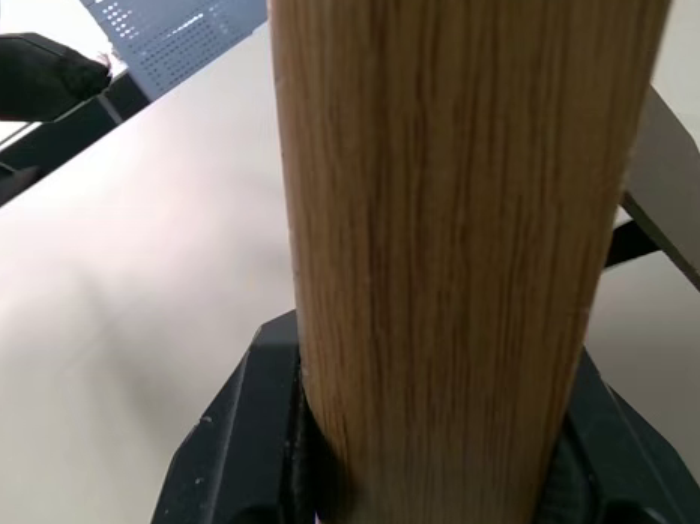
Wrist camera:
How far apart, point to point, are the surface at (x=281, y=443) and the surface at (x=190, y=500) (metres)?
about 0.010 m
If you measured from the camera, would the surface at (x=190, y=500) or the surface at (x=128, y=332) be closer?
the surface at (x=190, y=500)
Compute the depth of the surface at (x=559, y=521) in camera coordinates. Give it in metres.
about 0.064 m
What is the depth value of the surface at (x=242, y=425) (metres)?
about 0.062 m
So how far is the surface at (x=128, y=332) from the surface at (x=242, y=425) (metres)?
about 0.296 m
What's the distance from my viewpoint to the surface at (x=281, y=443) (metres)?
about 0.060 m
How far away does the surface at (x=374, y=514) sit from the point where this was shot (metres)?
about 0.067 m
